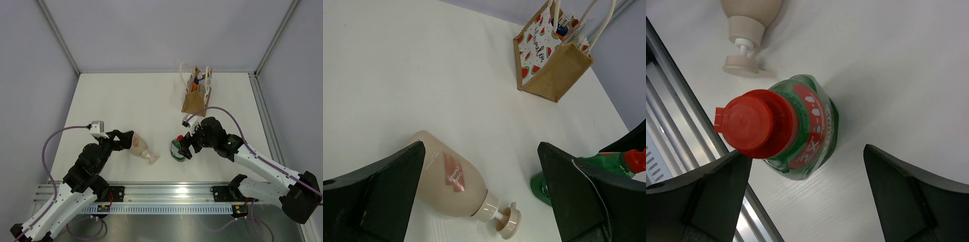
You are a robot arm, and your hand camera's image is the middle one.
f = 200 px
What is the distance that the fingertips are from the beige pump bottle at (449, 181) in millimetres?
~146 mm
